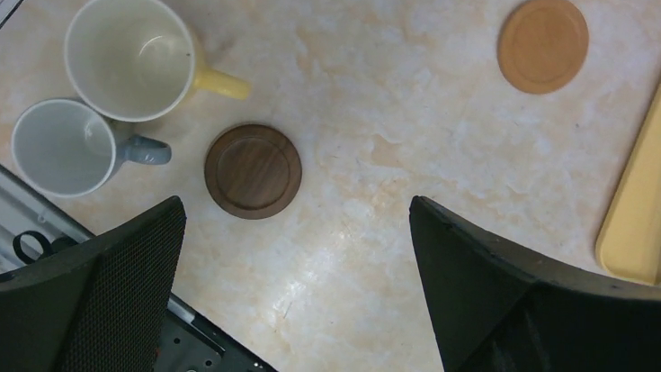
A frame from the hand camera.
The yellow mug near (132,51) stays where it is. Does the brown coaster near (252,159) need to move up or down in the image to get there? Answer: up
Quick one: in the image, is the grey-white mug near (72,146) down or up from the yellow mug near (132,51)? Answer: down
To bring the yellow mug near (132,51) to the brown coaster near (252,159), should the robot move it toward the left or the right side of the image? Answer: right
